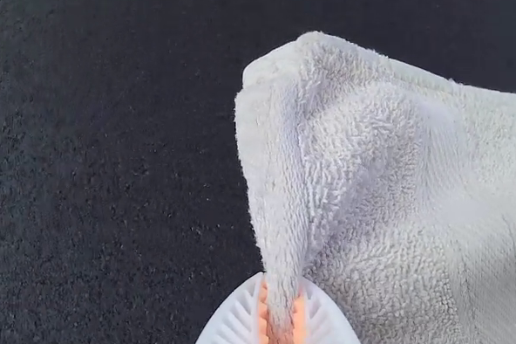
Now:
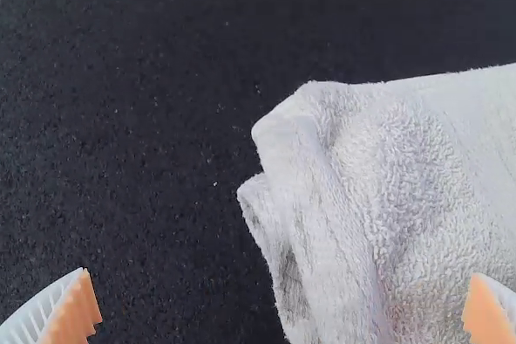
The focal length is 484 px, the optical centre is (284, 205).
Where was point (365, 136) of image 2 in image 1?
moved
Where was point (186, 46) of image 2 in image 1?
out of view
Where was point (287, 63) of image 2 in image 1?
out of view
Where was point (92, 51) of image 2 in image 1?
out of view
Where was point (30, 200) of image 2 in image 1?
out of view
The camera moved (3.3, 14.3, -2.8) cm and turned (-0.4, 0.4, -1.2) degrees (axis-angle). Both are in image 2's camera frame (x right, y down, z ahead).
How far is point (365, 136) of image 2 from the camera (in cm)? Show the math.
In image 1: it moved, so can't triangulate
Depth ≈ 14.2 cm
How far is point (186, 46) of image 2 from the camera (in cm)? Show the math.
In image 1: out of view, so can't triangulate
Depth ≈ 17.3 cm
